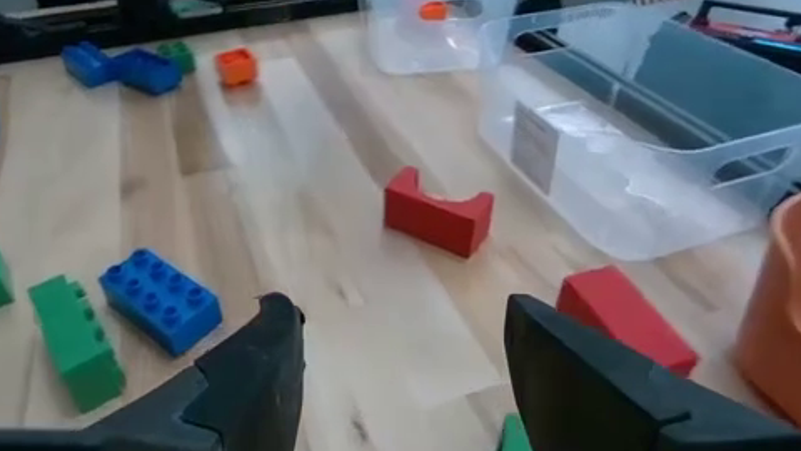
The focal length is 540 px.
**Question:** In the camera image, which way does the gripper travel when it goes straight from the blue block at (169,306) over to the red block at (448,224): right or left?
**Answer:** right

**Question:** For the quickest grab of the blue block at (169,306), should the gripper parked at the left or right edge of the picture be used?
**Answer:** left

